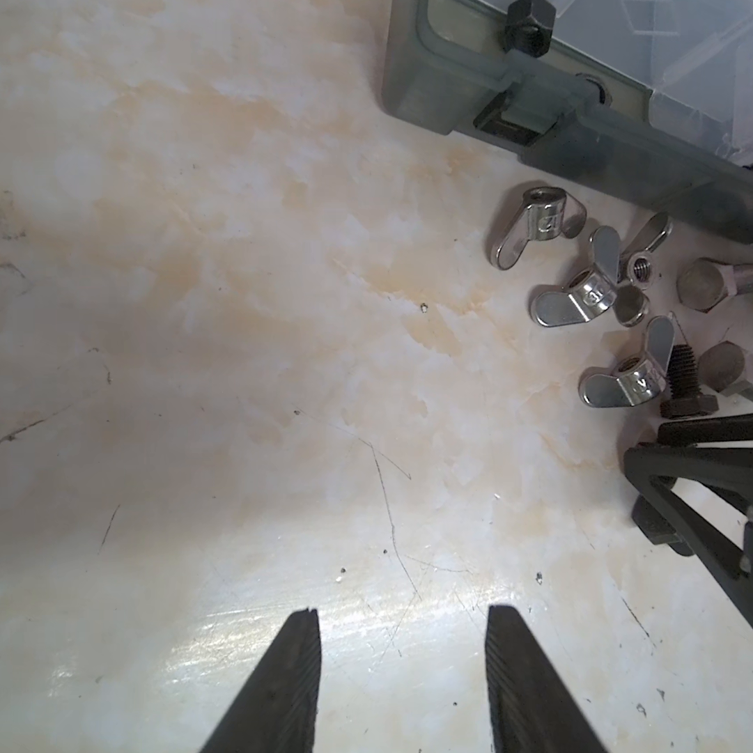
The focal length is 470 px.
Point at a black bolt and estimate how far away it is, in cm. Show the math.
Pixel: (686, 405)
Edge pixels: (689, 346), (689, 416)
Apparent span = 416 - 346 = 70 px
Real span ≈ 3.3 cm
Distance = focal length * real span / apparent span = 470 * 3.3 / 70 = 22.2 cm
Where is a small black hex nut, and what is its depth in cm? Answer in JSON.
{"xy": [528, 28], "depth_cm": 19.7}
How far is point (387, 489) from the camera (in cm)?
18.3
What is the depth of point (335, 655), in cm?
17.3
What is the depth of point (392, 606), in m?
0.18
